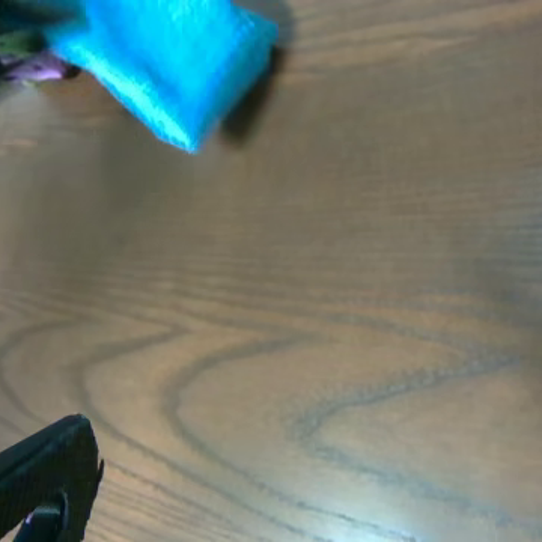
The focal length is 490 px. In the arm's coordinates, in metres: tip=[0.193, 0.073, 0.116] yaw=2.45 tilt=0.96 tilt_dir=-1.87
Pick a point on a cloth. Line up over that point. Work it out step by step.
Cloth: pixel (173, 53)
Spot straight below the gripper: (473, 470)
Offset right in the image ~ -0.148 m
Offset up in the image ~ 0.249 m
Image right, in the arm's axes = (cos(yaw), sin(yaw)) = (cos(2.45), sin(2.45)) = (-0.770, 0.638)
Image up, in the arm's axes = (-sin(yaw), cos(yaw)) = (-0.638, -0.770)
Move = offset right * image right + offset up * image up = -0.148 * (-0.770, 0.638) + 0.249 * (-0.638, -0.770) = (-0.045, -0.286) m
Goal = tip + move = (0.193, 0.073) + (-0.045, -0.286) = (0.148, -0.213) m
Length of the move = sqrt((-0.045)**2 + (-0.286)**2) = 0.290 m
Already lined up (within 0.02 m)? 0.290 >= 0.02, so no
